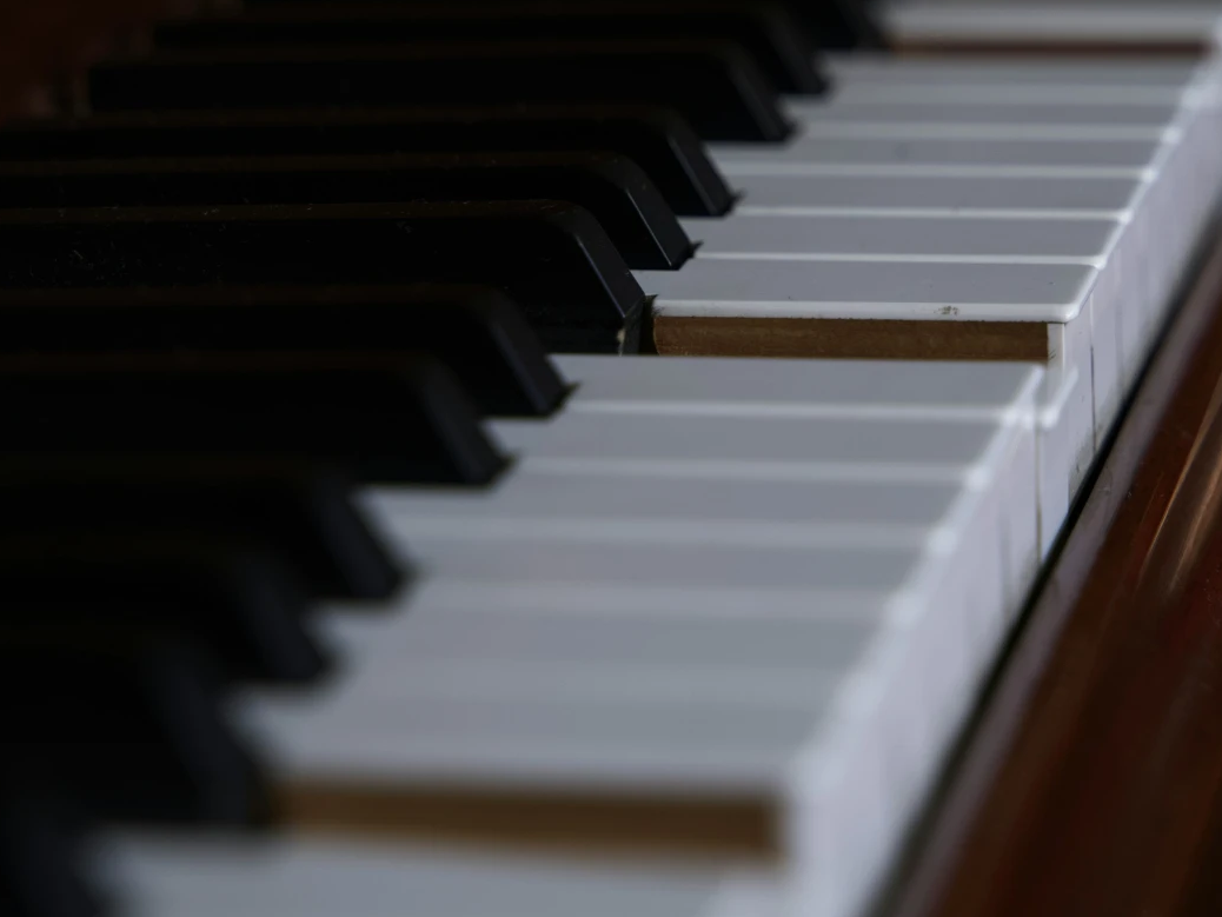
* **the black piano key at 386,140 vs the white piano key at 796,390 closest:** white piano key
* **closest to lens, pixel 716,788 or pixel 1043,639:** pixel 716,788
* **spatial distance pixel 716,788 to the black piano key at 386,140 (millimetres):** 178
* **Distance (the white piano key at 796,390, pixel 552,527) (millimetres):** 44
* **pixel 498,808 range from camera (millimetres):** 378
* **pixel 552,527 distance to camera (millimetres):** 428
